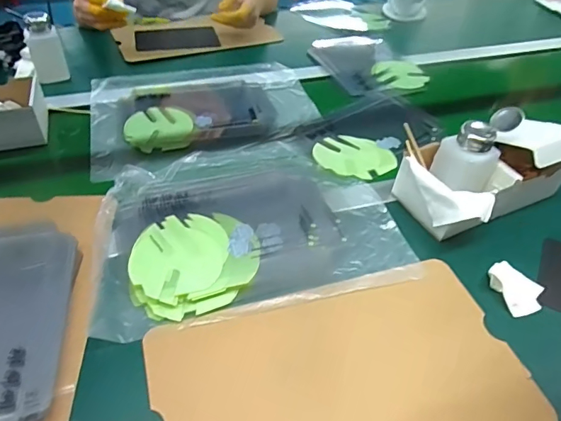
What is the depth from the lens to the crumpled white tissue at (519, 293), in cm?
46.7
